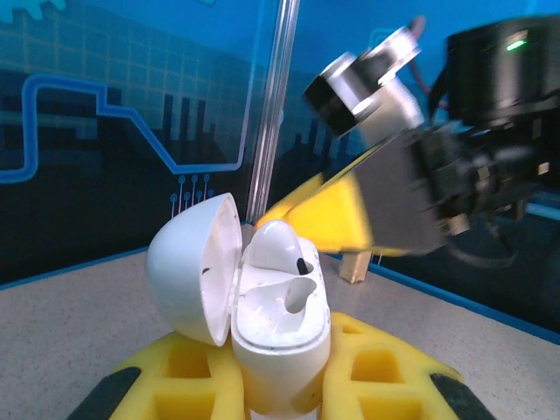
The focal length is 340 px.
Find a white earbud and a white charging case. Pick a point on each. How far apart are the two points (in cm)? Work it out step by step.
White earbud: at (275, 249), depth ≈ 8.2 cm
White charging case: at (208, 289), depth ≈ 6.5 cm
Gap across the image ≈ 1.4 cm
Depth gap = 8.2 - 6.5 = 1.7 cm
Straight-line distance = sqrt(gap across the image^2 + depth gap^2) = sqrt(1.4^2 + 1.7^2) = 2.2 cm
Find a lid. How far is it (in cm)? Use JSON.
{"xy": [193, 257], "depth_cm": 6.2}
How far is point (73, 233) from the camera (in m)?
0.571
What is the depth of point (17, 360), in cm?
35.7
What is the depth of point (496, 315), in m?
0.675
